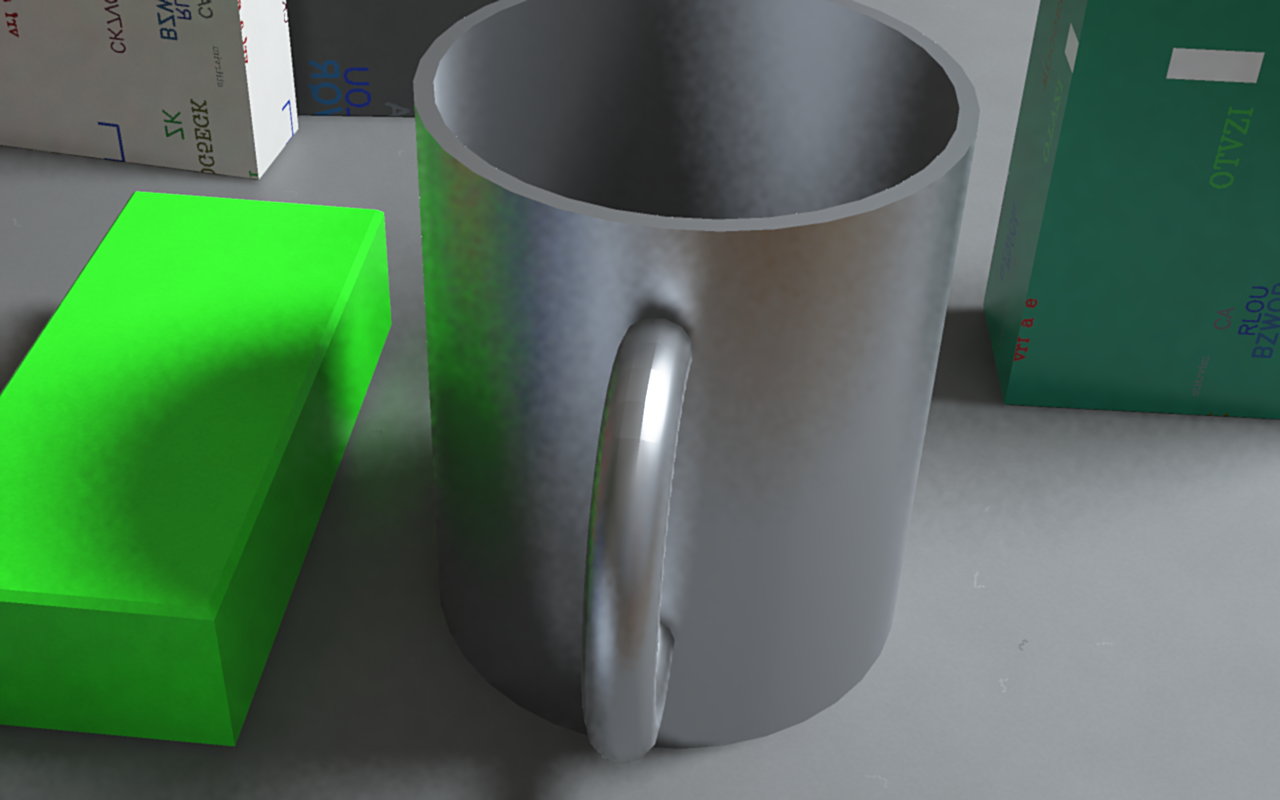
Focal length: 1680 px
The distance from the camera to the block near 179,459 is 11.2 inches.
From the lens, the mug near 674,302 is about 8.9 inches away.
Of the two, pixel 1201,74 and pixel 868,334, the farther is pixel 1201,74.
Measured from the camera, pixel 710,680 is 10.6 inches away.
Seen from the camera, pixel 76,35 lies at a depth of 16.0 inches.
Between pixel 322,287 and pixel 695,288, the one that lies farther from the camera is pixel 322,287.
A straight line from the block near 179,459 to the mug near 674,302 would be 4.1 inches long.
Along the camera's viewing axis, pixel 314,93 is 17.5 inches out.
